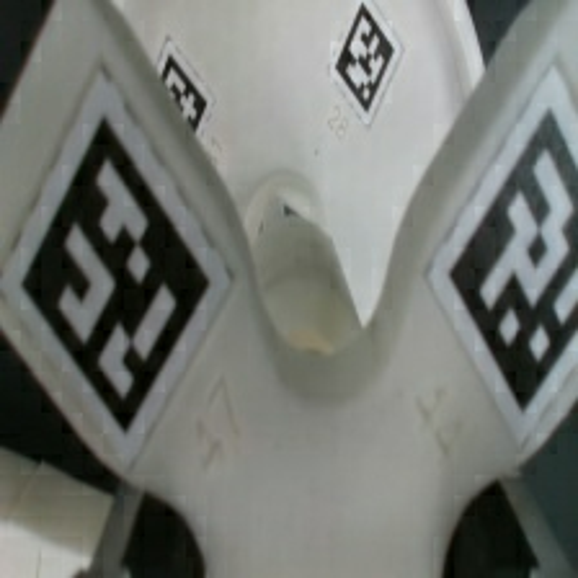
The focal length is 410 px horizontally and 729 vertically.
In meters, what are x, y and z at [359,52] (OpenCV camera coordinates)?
(0.032, -0.062, 0.193)

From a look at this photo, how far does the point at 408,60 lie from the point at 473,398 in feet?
0.49

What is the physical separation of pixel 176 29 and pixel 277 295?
111mm

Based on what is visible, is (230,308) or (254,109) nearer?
(230,308)

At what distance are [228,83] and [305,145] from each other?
40 millimetres

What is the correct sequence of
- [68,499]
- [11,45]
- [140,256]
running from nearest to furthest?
[140,256], [11,45], [68,499]

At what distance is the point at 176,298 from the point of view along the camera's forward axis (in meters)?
0.06

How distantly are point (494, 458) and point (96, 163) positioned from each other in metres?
0.07

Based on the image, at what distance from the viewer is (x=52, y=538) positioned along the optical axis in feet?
0.63

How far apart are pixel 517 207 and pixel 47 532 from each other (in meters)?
0.21

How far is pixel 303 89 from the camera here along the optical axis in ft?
0.64

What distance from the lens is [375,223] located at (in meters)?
0.21

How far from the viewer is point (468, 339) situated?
6.4cm

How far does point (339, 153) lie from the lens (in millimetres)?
201

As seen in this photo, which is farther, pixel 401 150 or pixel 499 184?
pixel 401 150

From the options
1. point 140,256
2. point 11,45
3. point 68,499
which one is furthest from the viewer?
point 68,499

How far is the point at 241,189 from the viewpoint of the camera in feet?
0.66

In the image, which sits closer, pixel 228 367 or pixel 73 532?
pixel 228 367

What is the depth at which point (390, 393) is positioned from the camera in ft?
0.22

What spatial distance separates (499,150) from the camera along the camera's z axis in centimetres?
5.9

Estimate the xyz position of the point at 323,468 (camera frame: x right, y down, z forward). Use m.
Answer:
(0.005, 0.018, 0.070)

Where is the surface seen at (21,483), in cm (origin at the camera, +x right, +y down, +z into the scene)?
(-13.3, 5.5, 20.0)
